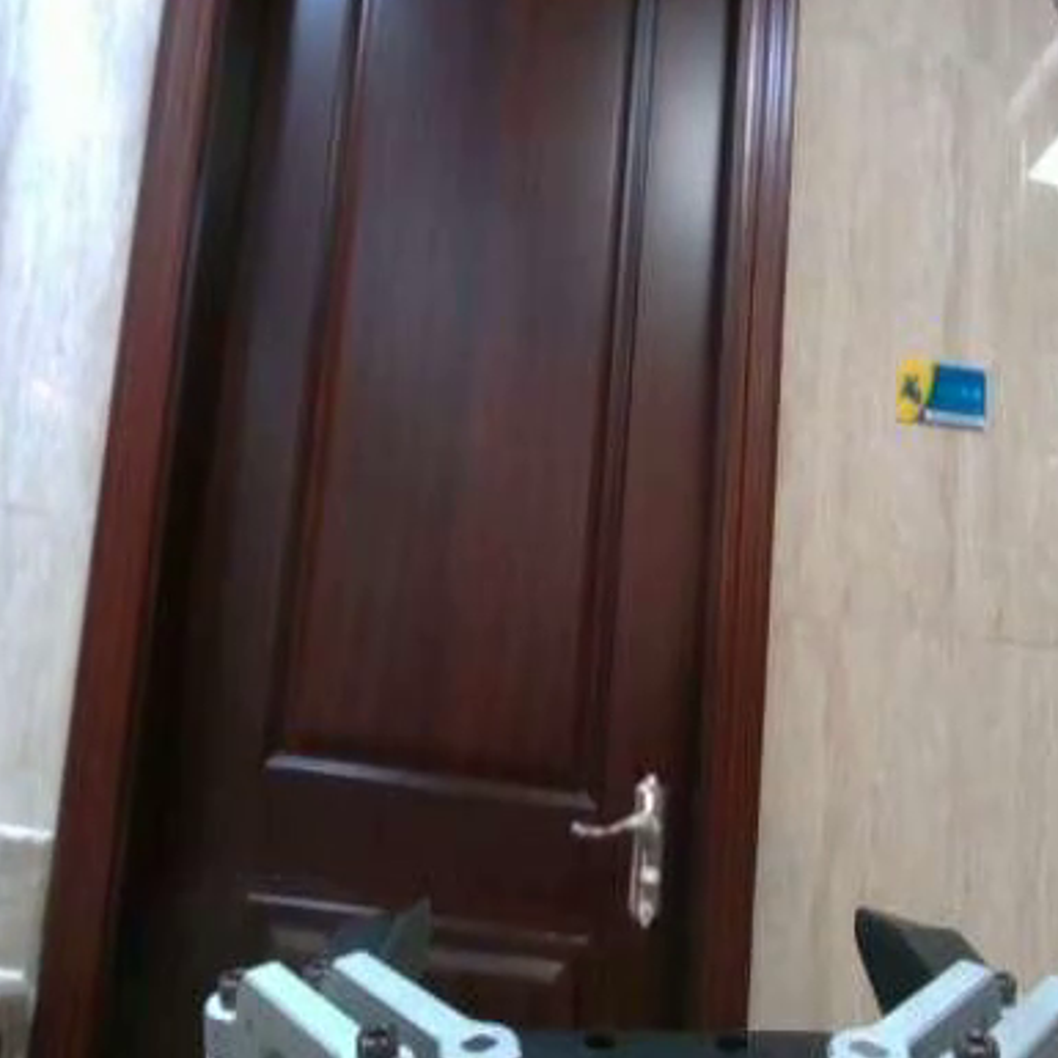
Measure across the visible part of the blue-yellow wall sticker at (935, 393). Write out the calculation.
Physical span ≈ 11.9 cm
Edge pixels: (897, 391), (987, 396)
Span in the image = √((987 - 897)² + (396 - 391)²) = 90 px
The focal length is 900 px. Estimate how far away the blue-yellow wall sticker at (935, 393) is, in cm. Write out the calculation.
Distance = focal length × physical span / span in the image = 900 × 11.9 / 90 = 119.0 cm
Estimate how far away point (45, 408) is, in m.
1.064
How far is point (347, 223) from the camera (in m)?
1.205
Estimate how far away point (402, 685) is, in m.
1.146
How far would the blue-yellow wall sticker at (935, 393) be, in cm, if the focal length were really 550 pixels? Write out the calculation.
Distance = focal length × physical span / span in the image = 550 × 11.9 / 90 = 72.7 cm
